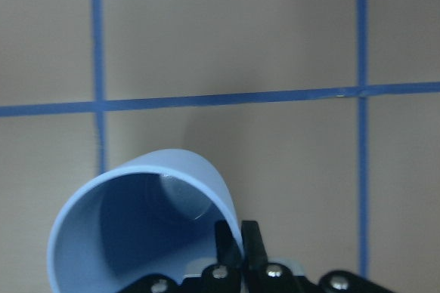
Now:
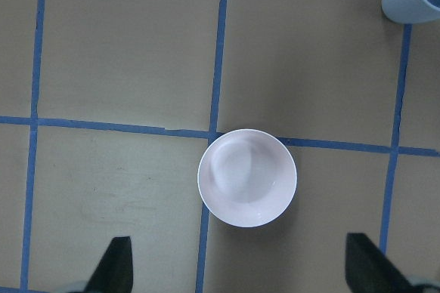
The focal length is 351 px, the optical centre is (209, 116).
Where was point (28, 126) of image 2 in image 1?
out of view
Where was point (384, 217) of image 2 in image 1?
out of view
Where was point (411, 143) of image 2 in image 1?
out of view
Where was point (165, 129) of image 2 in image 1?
out of view
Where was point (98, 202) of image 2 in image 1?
out of view
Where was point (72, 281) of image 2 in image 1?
out of view
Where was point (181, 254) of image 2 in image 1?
out of view
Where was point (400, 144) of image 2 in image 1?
out of view
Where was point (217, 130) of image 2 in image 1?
out of view
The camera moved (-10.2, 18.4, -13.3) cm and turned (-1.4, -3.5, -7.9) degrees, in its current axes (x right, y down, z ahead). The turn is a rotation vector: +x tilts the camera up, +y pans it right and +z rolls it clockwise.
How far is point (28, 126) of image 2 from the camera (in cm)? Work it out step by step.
Match in image 1: out of view, so can't triangulate
Depth by eye ~ 47.7 cm
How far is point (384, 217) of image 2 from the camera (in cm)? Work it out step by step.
Match in image 1: out of view, so can't triangulate
Depth by eye ~ 46.9 cm
